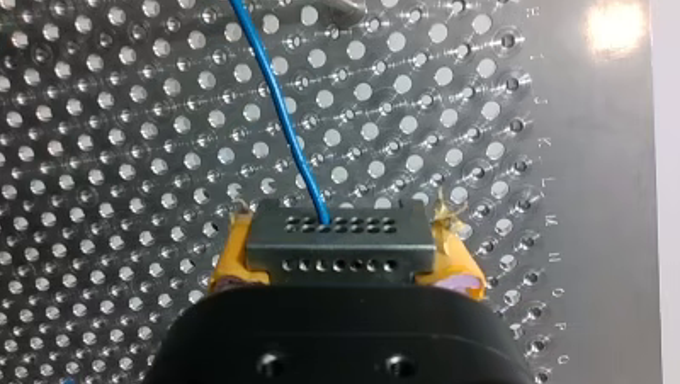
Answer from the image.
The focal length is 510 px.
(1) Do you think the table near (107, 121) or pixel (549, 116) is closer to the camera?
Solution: Looks like pixel (549, 116).
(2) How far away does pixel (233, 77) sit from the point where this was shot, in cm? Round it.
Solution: I'd say 27 centimeters.
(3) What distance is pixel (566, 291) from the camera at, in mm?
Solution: Estimated at 269 millimeters.
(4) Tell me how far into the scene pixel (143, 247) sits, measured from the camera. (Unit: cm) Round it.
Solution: Close to 30 centimeters.
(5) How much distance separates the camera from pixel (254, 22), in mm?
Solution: Its depth is about 260 millimeters.
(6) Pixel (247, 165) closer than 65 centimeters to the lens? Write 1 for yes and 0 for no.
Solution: 1
